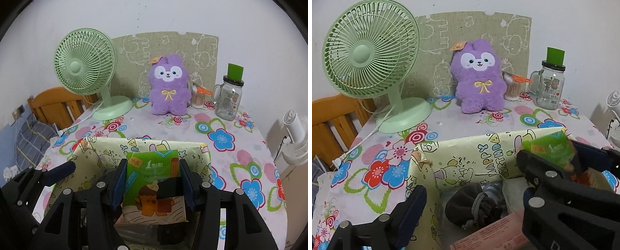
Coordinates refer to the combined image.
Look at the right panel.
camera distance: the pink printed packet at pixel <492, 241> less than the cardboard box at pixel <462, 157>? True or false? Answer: true
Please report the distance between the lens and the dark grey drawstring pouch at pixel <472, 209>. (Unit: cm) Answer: 14.2 cm
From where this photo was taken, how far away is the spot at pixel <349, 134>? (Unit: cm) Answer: 50.8 cm
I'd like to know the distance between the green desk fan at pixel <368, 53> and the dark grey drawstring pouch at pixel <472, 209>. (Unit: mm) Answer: 294 mm
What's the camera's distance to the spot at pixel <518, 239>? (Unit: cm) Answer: 11.2 cm
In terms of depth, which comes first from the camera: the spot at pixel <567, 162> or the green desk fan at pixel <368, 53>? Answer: the spot at pixel <567, 162>
